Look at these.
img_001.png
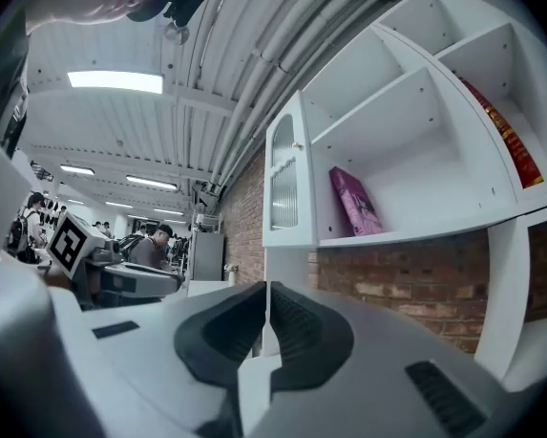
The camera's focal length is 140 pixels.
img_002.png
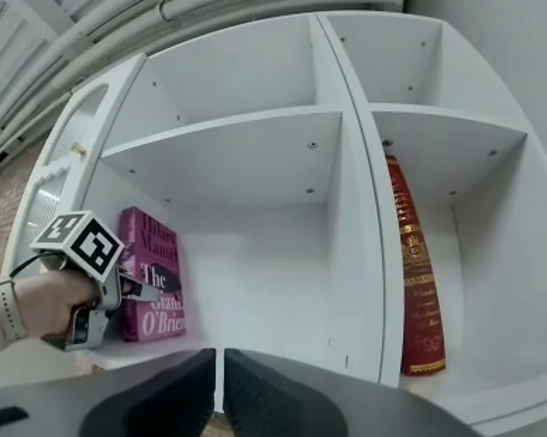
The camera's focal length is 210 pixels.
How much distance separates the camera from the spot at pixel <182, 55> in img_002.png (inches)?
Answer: 17 in
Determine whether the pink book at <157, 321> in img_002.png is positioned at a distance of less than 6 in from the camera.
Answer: no
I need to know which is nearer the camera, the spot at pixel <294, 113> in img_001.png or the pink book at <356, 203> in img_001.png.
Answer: the pink book at <356, 203> in img_001.png
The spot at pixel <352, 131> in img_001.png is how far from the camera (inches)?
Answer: 14 in
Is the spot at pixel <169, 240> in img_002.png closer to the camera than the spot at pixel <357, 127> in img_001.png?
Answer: no
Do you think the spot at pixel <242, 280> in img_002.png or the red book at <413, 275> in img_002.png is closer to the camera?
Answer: the red book at <413, 275> in img_002.png
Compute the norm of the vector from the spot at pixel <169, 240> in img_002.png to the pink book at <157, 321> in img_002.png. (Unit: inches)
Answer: 8 in
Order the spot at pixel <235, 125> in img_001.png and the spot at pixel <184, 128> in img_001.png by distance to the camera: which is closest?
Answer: the spot at pixel <235, 125> in img_001.png
